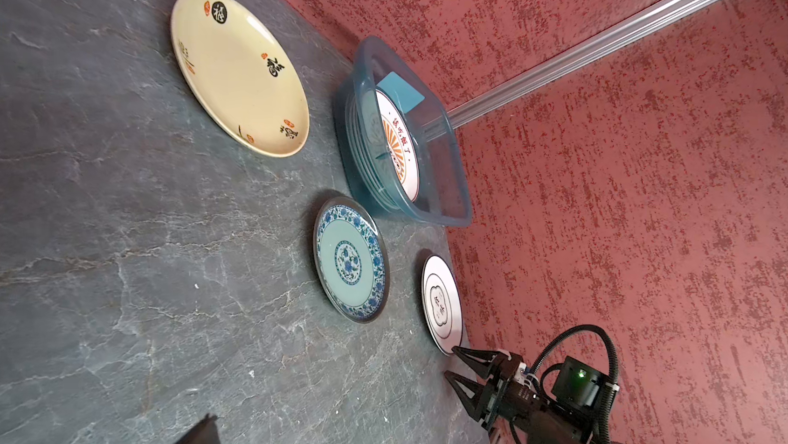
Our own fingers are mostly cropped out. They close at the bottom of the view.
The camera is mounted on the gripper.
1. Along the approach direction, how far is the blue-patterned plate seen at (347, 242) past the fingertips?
12.4 inches
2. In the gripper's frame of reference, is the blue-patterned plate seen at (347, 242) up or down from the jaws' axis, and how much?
3.4 inches down
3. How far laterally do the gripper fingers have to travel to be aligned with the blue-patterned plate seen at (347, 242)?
1.2 inches to the left
